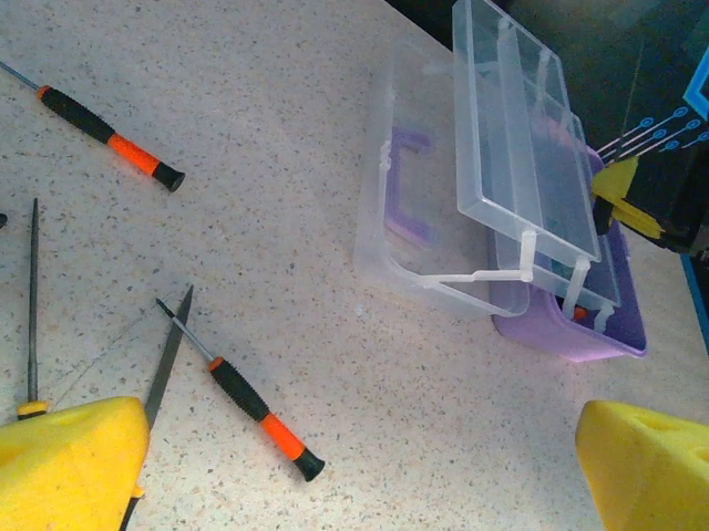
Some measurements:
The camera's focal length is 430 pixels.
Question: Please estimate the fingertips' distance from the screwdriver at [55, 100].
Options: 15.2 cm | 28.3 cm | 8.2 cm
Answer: 28.3 cm

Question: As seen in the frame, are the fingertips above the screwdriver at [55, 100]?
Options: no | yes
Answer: no

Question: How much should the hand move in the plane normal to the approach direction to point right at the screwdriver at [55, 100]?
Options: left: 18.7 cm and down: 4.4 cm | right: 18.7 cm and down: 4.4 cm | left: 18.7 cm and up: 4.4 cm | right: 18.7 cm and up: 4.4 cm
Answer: left: 18.7 cm and up: 4.4 cm

